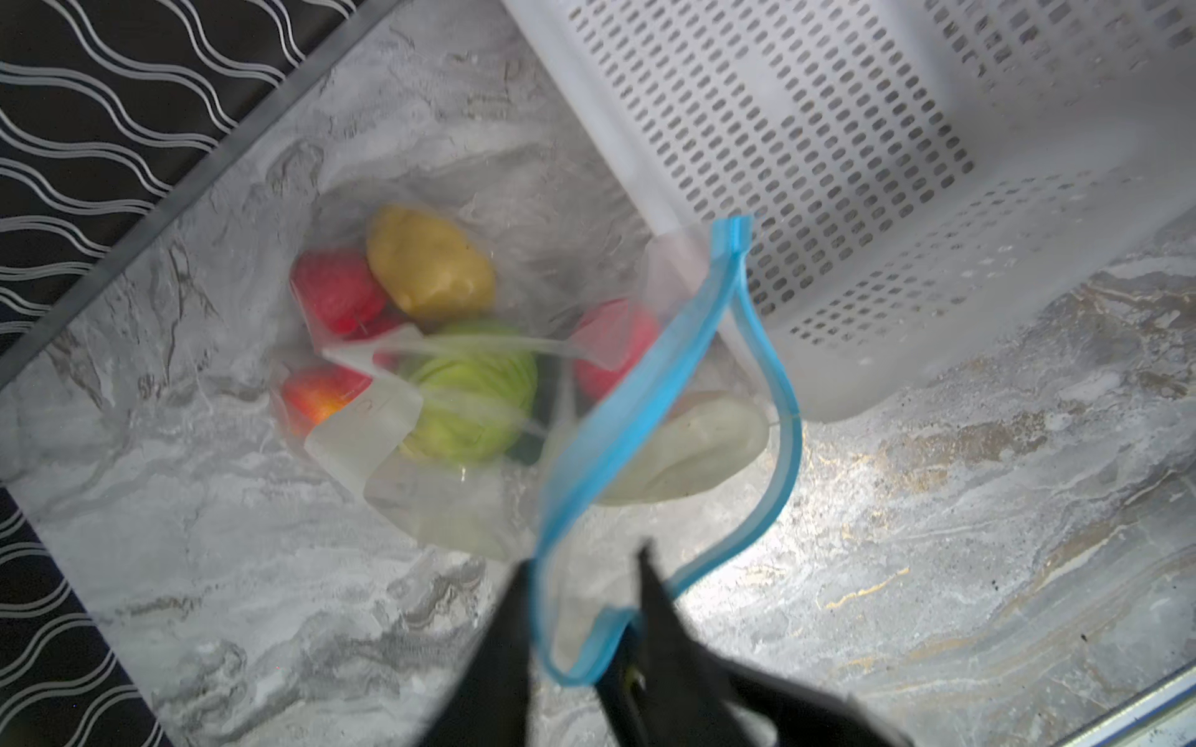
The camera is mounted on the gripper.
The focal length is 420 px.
Tell me the width of the yellow potato in the real world. Give it in m. Just the number.
Answer: 0.064
At what distance from the camera does the yellow potato appear? Give it in m. Just the number.
Answer: 0.279
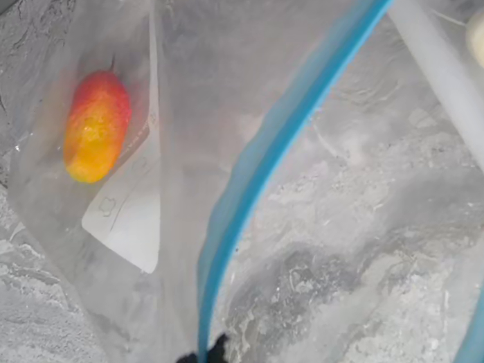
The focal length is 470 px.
Tell me the width of the yellow-orange fruit at (102, 105) in the real world. Give it in m. Just the number.
Answer: 0.050
At what distance from the camera does the yellow-orange fruit at (102, 105) appear? Give it in m. Just the number.
Answer: 0.369
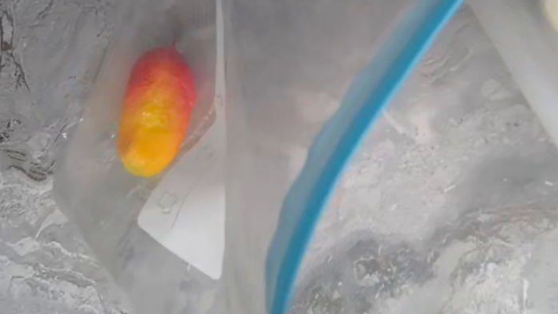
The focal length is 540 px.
At what distance from the camera does the yellow-orange fruit at (163, 90) appear? Give it in m. Just the number.
Answer: 0.349
